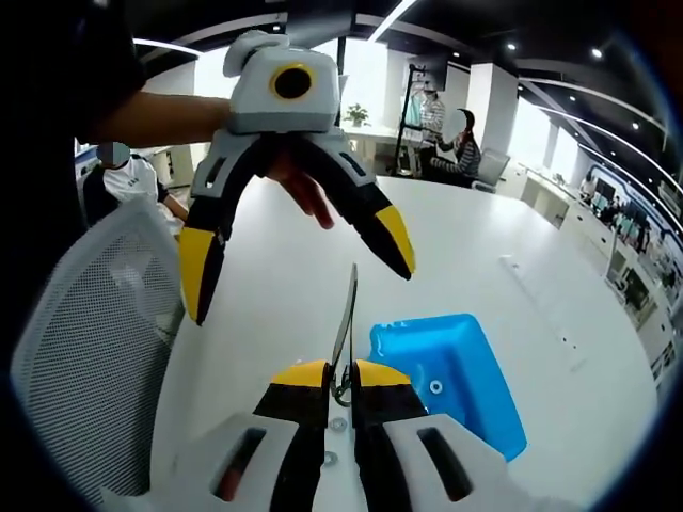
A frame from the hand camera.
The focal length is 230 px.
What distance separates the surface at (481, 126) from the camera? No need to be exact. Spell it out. Two hundred ninety centimetres
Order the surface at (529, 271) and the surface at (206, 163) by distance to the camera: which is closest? The surface at (206, 163)
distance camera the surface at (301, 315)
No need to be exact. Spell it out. Twenty-seven centimetres
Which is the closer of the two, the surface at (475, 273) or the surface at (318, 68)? The surface at (318, 68)
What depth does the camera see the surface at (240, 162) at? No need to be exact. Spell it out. Twelve centimetres
